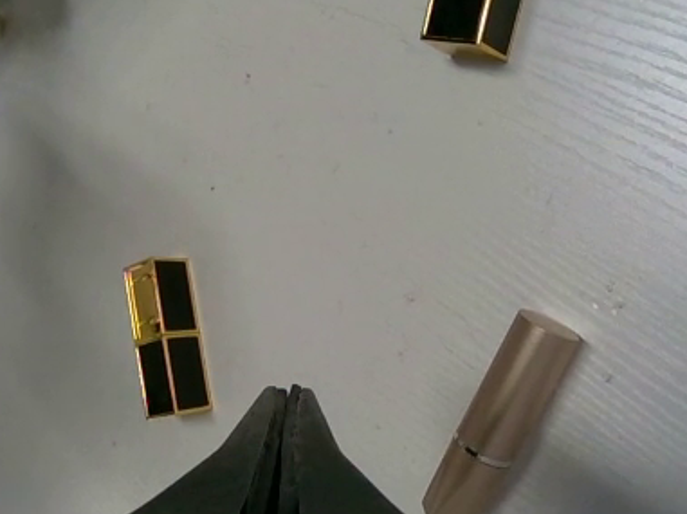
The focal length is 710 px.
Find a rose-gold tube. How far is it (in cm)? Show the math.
Location: (532, 359)
Opposite edges: (469, 408), (529, 441)
Apparent size = sqrt((529 - 469)^2 + (441 - 408)^2) = 68 px
Real size ≈ 2.2 cm
Depth = focal length * real size / apparent size = 710 * 2.2 / 68 = 23.0 cm
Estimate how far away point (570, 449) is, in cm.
23.1
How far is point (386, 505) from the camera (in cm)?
8.8
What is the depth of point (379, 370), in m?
0.28
